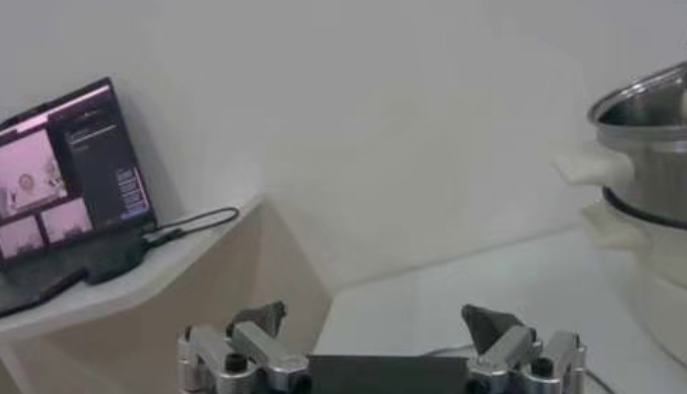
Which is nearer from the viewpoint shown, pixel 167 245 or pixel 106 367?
pixel 167 245

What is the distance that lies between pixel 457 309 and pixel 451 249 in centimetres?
15.4

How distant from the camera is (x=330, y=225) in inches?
29.90

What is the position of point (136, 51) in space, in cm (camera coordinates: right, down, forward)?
(-32.8, -23.0, 74.5)

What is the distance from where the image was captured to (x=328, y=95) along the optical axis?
70.6 centimetres

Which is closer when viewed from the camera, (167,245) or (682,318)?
(682,318)

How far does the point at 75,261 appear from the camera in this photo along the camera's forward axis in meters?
0.646

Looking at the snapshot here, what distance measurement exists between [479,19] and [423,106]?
0.465 ft

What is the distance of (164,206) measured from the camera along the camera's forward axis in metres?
0.803

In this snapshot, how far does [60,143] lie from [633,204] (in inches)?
32.47

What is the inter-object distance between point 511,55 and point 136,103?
588 mm

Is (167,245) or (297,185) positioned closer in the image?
(167,245)

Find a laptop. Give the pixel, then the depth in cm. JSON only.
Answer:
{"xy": [45, 182], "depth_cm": 79.9}

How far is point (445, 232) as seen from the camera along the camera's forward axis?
0.726 m

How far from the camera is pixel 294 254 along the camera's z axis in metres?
0.785

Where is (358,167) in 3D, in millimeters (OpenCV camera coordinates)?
(24, -46, 726)

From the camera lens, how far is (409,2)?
65.0cm

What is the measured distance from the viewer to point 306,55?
27.43 inches
